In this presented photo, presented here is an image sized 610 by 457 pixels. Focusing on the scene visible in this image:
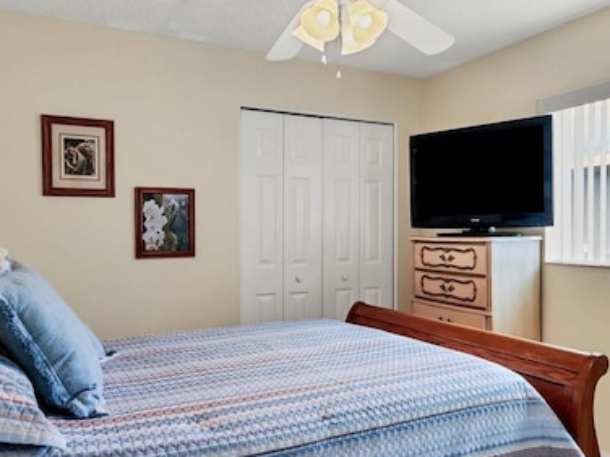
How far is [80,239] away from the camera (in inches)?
127

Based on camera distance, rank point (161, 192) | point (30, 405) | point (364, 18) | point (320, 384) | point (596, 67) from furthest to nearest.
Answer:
point (161, 192) > point (596, 67) > point (364, 18) > point (320, 384) > point (30, 405)

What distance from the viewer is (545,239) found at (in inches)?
128

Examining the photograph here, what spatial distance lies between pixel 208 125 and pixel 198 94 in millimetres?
204

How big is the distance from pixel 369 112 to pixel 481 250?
1561 millimetres

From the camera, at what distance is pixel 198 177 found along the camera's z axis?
3526 millimetres

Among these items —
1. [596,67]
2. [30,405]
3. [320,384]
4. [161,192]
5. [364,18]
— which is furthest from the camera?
[161,192]

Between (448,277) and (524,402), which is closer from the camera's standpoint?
(524,402)

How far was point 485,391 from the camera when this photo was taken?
163 cm

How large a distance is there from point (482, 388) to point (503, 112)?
2.43m

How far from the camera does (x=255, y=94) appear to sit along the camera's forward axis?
3.70 m

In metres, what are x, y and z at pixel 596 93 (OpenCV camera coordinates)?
(1.62, -0.75, 2.86)

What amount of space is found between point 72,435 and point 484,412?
1.12 m

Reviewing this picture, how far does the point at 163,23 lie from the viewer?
3196mm

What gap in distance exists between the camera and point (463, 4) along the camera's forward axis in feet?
9.19

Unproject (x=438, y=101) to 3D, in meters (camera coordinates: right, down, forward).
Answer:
(1.06, -1.01, 4.15)

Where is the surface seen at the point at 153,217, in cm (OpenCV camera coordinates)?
(-93, -7, 340)

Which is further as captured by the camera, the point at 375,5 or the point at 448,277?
the point at 448,277

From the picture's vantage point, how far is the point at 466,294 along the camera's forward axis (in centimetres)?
313

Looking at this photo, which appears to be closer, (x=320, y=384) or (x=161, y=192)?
(x=320, y=384)

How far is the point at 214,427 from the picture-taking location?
1.35m

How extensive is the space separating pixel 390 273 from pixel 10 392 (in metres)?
3.32

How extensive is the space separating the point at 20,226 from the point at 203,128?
3.93 ft
